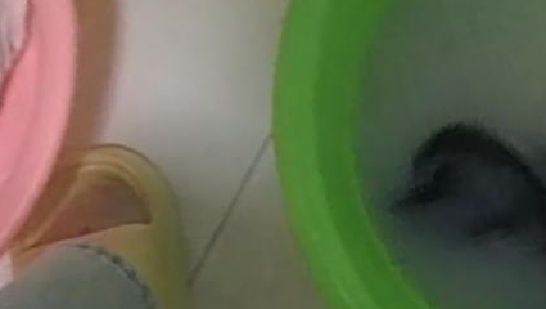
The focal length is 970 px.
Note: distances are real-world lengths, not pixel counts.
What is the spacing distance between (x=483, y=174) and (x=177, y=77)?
0.686ft

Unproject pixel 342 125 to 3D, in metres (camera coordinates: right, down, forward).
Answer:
(0.036, -0.015, 0.518)

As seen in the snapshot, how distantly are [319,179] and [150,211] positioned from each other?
0.146m

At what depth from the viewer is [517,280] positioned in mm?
569

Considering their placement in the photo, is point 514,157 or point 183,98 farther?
point 183,98

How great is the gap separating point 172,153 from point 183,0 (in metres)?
0.102

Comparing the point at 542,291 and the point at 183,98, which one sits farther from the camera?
the point at 183,98

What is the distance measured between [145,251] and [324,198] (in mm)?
147

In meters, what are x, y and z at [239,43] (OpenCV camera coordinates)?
(-0.023, -0.075, 0.660)

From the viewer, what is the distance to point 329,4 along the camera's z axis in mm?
501

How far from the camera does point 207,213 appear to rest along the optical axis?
0.640 metres

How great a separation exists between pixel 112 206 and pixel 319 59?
0.172 metres

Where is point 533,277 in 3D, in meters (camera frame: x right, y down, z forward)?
(0.149, 0.071, 0.568)

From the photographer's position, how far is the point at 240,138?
657mm

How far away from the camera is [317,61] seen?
0.499m

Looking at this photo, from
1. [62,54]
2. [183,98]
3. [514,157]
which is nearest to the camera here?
[62,54]

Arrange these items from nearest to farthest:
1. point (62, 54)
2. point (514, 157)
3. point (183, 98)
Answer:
point (62, 54)
point (514, 157)
point (183, 98)

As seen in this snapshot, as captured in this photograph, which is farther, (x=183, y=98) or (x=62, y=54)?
(x=183, y=98)

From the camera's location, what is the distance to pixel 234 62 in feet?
2.162

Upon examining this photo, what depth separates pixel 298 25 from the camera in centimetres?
49.3

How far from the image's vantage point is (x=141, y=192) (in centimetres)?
60.2

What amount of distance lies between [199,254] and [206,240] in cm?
1.1

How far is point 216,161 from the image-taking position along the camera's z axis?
651mm
